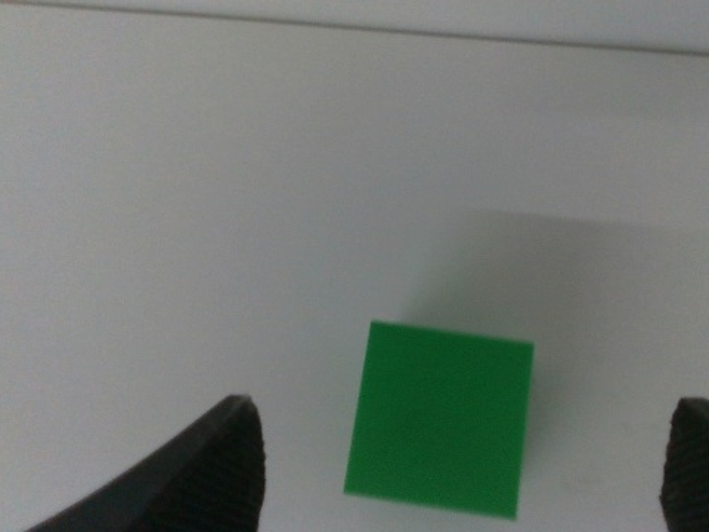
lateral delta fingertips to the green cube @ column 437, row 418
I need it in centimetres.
Left 0.4 cm.
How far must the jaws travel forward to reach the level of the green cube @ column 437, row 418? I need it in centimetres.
6.8 cm.
